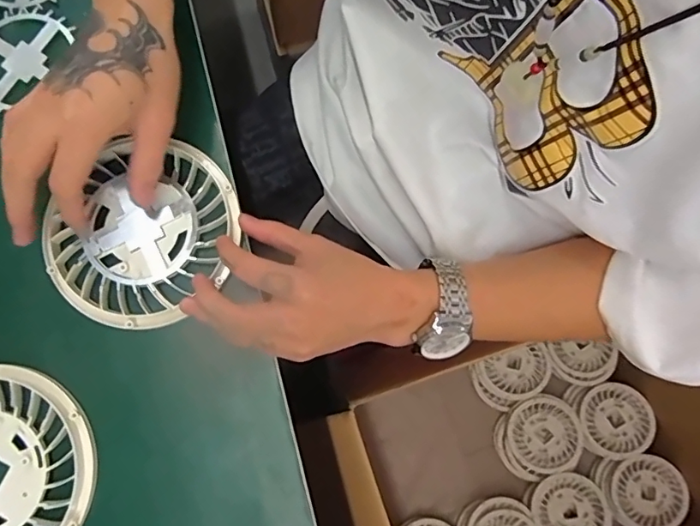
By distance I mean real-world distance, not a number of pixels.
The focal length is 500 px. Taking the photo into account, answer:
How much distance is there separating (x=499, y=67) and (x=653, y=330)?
19.8 centimetres

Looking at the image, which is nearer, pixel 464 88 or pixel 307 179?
pixel 464 88

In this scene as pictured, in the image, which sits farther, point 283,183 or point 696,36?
point 283,183

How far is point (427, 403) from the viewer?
3.510 feet

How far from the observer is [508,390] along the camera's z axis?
105.4 centimetres

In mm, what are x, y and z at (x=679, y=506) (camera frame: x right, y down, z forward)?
(608, 457, 1028)

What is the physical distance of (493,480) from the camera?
1.05 meters

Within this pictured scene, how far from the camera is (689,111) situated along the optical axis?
232mm

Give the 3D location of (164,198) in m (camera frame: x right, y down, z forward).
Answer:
(-0.130, -0.045, 0.333)

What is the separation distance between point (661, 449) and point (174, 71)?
1.18 metres

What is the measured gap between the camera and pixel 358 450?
0.64 meters

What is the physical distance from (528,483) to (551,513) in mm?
61

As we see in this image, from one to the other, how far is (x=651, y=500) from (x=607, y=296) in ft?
2.92

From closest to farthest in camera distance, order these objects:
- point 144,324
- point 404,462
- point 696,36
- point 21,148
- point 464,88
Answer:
1. point 696,36
2. point 21,148
3. point 144,324
4. point 464,88
5. point 404,462

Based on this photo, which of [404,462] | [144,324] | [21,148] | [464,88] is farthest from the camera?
[404,462]

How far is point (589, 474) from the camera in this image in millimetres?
1071

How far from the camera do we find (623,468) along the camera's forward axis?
3.428 ft

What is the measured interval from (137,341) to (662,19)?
0.33 meters

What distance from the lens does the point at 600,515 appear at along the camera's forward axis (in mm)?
1023

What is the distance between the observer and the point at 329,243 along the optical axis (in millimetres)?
337

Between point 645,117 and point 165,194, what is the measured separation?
27.7cm

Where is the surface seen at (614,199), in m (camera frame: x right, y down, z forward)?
(0.150, -0.037, 0.311)
